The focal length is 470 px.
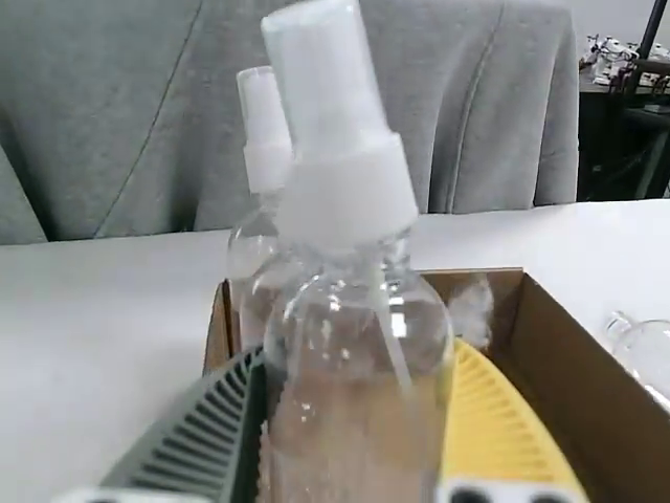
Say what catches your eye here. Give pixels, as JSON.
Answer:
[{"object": "capped bottle", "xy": [356, 346]}]

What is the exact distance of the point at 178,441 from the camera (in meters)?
0.086

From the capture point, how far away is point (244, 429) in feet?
0.303

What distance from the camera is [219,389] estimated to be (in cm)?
10.1

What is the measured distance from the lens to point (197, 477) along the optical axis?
80 millimetres

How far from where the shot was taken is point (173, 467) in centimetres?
8.1

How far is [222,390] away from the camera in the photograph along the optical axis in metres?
0.100

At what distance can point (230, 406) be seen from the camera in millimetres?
96

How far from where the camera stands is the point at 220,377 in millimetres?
104
